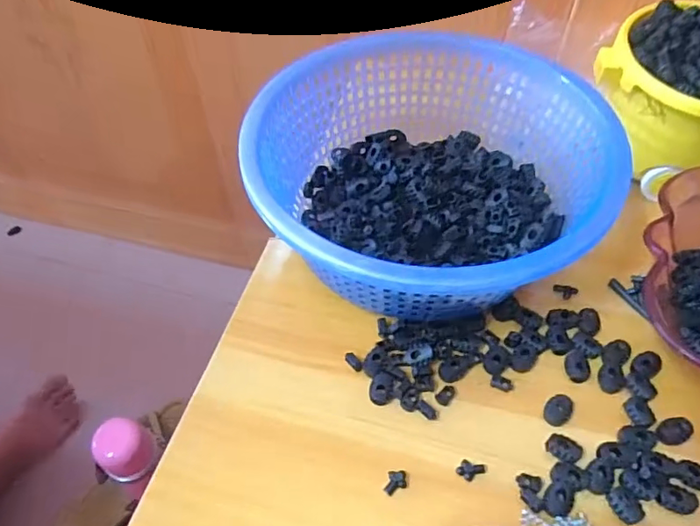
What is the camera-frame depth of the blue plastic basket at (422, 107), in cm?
43.4
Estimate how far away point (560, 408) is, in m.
0.37
